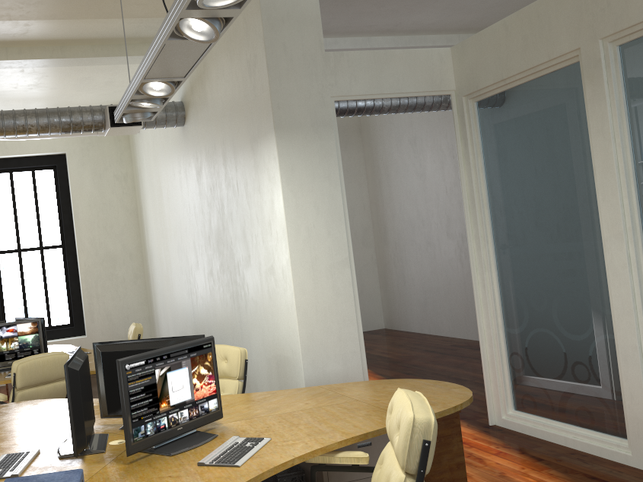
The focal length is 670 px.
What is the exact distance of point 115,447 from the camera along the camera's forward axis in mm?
3739

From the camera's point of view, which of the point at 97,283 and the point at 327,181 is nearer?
the point at 327,181

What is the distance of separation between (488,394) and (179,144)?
187 inches

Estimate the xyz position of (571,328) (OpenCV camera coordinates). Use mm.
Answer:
(1873, 676, 5614)

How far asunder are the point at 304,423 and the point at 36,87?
706 centimetres

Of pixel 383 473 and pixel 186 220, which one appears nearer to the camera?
pixel 383 473

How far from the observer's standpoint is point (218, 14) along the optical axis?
3103mm

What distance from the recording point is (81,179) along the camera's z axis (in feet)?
37.8

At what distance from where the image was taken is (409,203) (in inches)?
498

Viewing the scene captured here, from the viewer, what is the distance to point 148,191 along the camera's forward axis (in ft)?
35.6

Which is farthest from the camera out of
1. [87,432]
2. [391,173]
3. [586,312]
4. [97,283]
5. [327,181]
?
[391,173]

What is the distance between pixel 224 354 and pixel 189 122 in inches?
137

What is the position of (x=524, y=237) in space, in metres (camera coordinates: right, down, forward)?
(1.63, -0.03, 5.96)

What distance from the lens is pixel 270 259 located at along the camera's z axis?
605 centimetres

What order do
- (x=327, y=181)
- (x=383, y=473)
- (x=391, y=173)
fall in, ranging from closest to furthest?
1. (x=383, y=473)
2. (x=327, y=181)
3. (x=391, y=173)

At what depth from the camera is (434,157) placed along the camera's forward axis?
466 inches

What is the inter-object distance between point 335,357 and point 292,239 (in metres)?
1.05

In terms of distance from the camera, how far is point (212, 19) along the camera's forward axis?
317cm

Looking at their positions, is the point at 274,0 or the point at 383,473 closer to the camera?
the point at 383,473

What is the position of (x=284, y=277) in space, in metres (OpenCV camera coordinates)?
(-0.32, 0.32, 5.80)

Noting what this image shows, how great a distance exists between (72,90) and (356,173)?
6204 mm

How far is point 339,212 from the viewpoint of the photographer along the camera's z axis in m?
5.86

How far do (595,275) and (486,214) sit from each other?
1.19m
